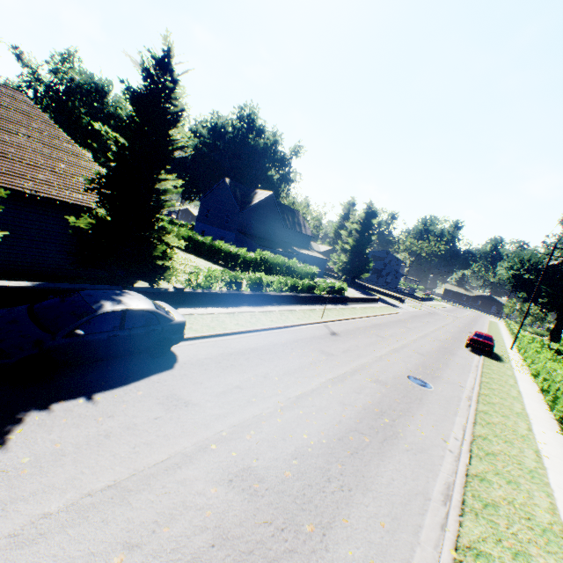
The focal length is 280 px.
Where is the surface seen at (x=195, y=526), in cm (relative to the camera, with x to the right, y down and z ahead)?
(-130, 371, 427)

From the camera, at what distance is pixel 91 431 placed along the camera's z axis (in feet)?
17.6

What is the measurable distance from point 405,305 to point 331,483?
4356cm

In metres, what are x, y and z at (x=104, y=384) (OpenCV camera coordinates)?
(-4.26, 2.49, 6.77)

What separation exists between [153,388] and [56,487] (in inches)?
116

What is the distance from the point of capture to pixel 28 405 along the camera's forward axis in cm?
557

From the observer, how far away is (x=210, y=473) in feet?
17.1

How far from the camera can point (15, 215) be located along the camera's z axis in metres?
11.4

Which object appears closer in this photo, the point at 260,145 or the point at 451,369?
the point at 451,369

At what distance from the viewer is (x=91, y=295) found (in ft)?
25.0

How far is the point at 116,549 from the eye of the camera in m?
3.71

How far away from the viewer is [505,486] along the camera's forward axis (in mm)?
7164

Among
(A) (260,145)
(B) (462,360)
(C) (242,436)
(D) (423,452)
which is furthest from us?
(A) (260,145)

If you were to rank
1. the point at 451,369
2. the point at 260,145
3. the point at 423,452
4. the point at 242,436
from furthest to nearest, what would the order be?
the point at 260,145, the point at 451,369, the point at 423,452, the point at 242,436

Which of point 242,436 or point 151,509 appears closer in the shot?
point 151,509

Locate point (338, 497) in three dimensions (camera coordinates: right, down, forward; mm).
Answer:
(1114, 4241, 5527)

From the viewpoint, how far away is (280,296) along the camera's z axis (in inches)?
795

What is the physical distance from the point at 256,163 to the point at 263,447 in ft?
198

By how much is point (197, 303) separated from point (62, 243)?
6.62 m

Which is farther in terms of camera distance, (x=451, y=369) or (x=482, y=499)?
(x=451, y=369)

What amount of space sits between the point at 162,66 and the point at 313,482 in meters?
14.8

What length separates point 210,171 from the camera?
5338 centimetres

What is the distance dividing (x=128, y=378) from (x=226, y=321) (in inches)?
246
